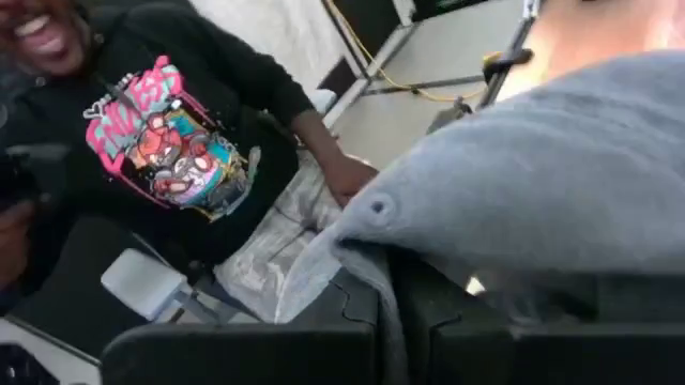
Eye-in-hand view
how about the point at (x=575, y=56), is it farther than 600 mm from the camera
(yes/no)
no
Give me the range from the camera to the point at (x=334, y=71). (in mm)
2590 mm
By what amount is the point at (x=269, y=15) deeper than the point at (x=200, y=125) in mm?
1527 mm
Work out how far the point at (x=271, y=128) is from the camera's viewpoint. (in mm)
769 mm
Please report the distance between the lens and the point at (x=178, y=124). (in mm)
638 mm
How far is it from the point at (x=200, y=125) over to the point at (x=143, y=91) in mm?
109 mm
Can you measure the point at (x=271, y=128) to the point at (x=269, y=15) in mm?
1758 mm
